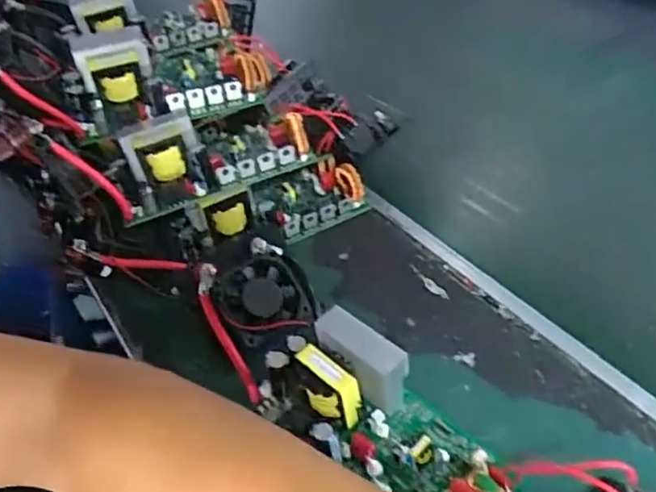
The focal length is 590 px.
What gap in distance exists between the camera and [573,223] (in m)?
1.074

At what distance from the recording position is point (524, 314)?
0.498 m

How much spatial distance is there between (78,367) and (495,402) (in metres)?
0.286

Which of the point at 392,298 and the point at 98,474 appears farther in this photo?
the point at 392,298

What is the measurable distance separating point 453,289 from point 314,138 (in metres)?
0.256

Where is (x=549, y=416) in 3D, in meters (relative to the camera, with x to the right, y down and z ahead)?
(0.156, 0.120, 0.420)

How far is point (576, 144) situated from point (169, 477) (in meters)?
0.970

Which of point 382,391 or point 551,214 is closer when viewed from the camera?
point 382,391

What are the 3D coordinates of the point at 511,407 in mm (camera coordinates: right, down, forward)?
(132, 116, 430)

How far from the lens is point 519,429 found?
1.367 feet

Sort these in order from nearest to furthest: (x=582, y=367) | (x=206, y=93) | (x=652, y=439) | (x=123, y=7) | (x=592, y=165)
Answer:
(x=652, y=439)
(x=582, y=367)
(x=206, y=93)
(x=123, y=7)
(x=592, y=165)

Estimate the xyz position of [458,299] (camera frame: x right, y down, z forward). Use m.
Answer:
(0.113, 0.046, 0.515)

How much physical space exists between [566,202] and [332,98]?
58.0 cm

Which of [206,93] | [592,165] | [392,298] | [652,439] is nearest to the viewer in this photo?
[652,439]

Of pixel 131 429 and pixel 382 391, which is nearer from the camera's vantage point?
pixel 131 429

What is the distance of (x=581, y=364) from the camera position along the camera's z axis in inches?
17.86

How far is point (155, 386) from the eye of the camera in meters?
0.314

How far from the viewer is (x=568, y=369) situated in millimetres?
450

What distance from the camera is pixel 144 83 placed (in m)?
0.588

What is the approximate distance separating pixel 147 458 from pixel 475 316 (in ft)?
0.986

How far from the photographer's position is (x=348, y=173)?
1.970 feet

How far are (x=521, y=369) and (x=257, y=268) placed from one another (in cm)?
21.7

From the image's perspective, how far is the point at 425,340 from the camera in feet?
1.582
